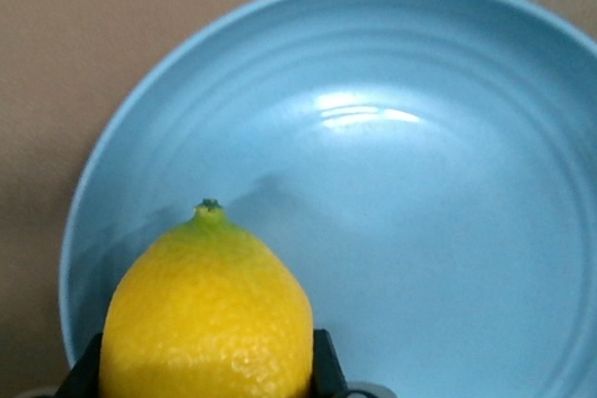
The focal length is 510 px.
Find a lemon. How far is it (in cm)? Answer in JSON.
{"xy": [205, 367], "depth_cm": 10.9}
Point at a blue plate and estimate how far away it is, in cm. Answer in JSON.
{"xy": [439, 151], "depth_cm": 16.4}
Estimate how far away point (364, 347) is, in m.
0.171
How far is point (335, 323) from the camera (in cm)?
17.0
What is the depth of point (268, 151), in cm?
16.5
